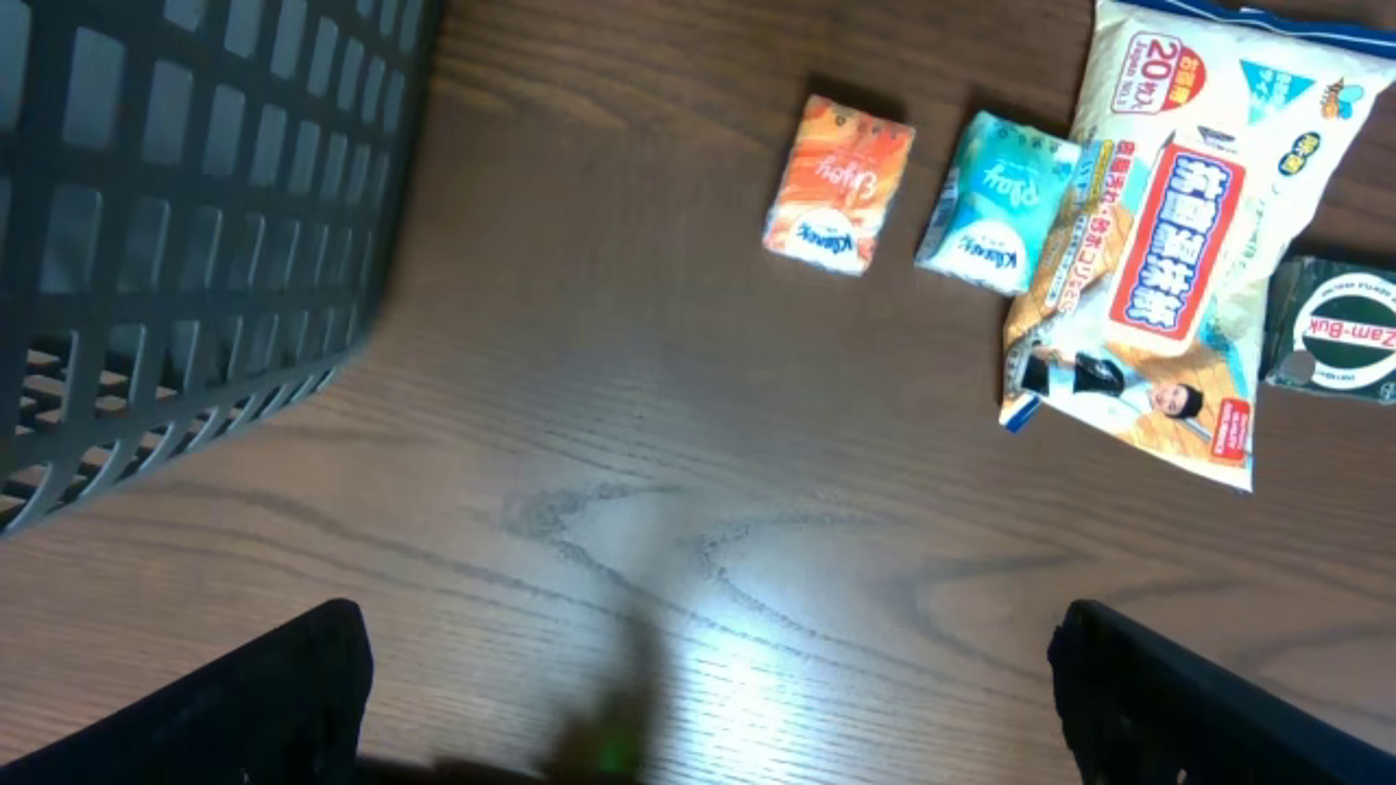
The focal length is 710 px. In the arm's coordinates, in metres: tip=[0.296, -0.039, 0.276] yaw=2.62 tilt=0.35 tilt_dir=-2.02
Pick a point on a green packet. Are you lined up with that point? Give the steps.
Green packet: at (1331, 330)
Spot straight below the gripper: (715, 400)
Offset right in the image: about 0.295 m
Offset up in the image: about 0.042 m
Image right, in the arm's axes = (cos(yaw), sin(yaw)) = (cos(2.62), sin(2.62)) = (-0.867, 0.498)
Image up, in the arm's axes = (-sin(yaw), cos(yaw)) = (-0.498, -0.867)
Move = offset right * image right + offset up * image up = 0.295 * (-0.867, 0.498) + 0.042 * (-0.498, -0.867) = (-0.277, 0.110) m
Goal = tip + move = (0.296, -0.039) + (-0.277, 0.110) = (0.019, 0.071) m
Length of the move = sqrt((-0.277)^2 + 0.110^2) = 0.298 m
Lined up (within 0.02 m)? 0.298 >= 0.02, so no
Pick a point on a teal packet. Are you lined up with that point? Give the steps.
Teal packet: at (1015, 164)
Spot straight below the gripper: (715, 400)
Offset right in the image: about 0.138 m
Offset up in the image: about 0.116 m
Image right, in the arm's axes = (cos(yaw), sin(yaw)) = (cos(2.62), sin(2.62)) = (-0.867, 0.498)
Image up, in the arm's axes = (-sin(yaw), cos(yaw)) = (-0.498, -0.867)
Move = offset right * image right + offset up * image up = 0.138 * (-0.867, 0.498) + 0.116 * (-0.498, -0.867) = (-0.177, -0.032) m
Goal = tip + move = (0.296, -0.039) + (-0.177, -0.032) = (0.119, -0.071) m
Length of the move = sqrt((-0.177)^2 + (-0.032)^2) = 0.180 m
Lined up (within 0.02 m)? 0.180 >= 0.02, so no
